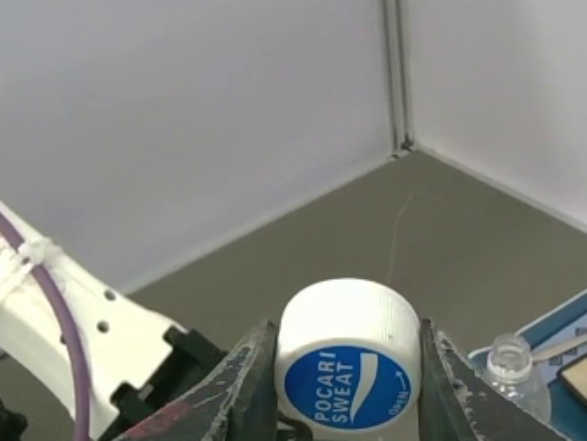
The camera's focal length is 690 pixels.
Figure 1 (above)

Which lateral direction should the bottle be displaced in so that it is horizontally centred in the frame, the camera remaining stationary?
left
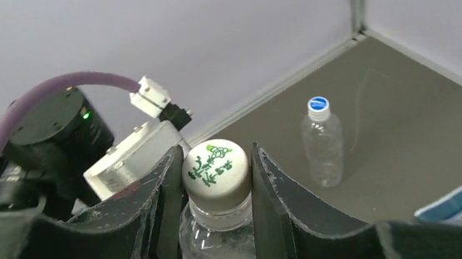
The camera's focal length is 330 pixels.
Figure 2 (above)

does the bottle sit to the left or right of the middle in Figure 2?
right
